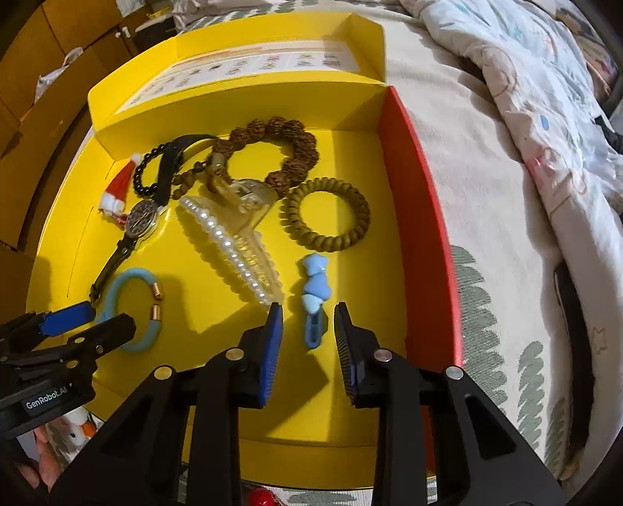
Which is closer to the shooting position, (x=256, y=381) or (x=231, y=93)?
(x=256, y=381)

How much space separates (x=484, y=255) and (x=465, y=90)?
0.251m

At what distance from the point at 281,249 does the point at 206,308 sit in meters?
0.063

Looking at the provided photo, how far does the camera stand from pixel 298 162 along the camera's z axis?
162mm

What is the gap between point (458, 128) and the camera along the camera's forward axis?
20.4 cm

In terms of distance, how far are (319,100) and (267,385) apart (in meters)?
0.204

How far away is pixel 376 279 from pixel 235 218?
0.303 feet

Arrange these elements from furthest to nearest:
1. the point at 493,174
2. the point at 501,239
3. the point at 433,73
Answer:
1. the point at 433,73
2. the point at 493,174
3. the point at 501,239

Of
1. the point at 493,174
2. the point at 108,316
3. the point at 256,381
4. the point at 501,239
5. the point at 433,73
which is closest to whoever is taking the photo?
the point at 256,381

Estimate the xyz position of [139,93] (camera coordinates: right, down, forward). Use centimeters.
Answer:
(-22.2, -20.7, 20.9)

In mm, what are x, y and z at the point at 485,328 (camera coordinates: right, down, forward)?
(128, 56, 132)

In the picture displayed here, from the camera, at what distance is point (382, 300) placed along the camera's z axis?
14.0 centimetres

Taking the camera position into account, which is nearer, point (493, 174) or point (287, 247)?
point (287, 247)

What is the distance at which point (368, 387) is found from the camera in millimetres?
66

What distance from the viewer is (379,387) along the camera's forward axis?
0.065 metres

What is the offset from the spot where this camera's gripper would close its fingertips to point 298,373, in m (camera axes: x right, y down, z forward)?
(-0.006, 0.034, -0.004)

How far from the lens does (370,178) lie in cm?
17.9

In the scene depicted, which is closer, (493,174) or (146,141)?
(493,174)

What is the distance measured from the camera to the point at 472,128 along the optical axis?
204mm

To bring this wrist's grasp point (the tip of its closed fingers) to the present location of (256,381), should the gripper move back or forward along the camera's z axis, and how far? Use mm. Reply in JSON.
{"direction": "back", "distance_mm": 63}

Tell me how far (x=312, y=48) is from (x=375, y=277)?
28.2 cm

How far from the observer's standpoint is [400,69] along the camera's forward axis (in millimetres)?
229

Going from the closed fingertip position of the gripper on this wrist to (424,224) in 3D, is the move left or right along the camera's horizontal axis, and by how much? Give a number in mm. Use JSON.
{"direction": "right", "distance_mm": 61}

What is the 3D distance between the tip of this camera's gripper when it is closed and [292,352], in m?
0.025

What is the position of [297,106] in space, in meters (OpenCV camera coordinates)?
(-0.009, -0.124, 0.183)

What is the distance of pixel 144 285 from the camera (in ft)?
0.494

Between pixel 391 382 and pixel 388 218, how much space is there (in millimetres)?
122
